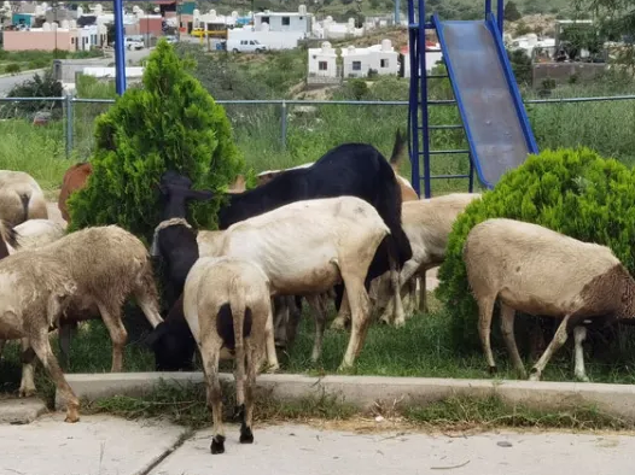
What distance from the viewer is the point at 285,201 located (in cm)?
953

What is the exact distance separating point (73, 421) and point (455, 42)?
8928mm

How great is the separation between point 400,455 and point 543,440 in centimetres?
80

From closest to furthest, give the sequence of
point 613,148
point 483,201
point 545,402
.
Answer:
point 545,402
point 483,201
point 613,148

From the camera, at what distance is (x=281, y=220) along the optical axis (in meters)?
8.16

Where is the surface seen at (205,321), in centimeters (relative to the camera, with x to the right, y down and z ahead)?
(-59, 44, 693)

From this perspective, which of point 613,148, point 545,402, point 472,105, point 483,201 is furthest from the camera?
point 613,148

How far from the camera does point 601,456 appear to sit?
6.60 meters

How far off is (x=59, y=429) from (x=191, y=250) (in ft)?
5.41

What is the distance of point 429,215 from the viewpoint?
10.6 meters

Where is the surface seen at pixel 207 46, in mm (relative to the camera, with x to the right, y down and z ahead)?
(-6682, -11578, 79523)

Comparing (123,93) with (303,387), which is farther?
(123,93)

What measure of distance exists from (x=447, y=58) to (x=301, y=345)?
615cm

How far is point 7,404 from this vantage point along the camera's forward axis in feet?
25.3

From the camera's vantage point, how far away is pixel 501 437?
6983mm

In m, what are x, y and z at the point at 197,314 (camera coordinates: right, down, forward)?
(-0.64, 0.41, 7.06)

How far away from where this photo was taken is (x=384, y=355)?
863 centimetres

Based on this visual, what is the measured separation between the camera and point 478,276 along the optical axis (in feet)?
26.0

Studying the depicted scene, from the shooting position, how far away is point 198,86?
9.55m

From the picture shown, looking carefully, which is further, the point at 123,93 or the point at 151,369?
the point at 123,93

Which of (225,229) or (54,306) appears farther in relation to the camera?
(225,229)

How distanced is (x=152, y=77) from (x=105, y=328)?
6.12 ft

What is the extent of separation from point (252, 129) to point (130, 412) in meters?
17.1
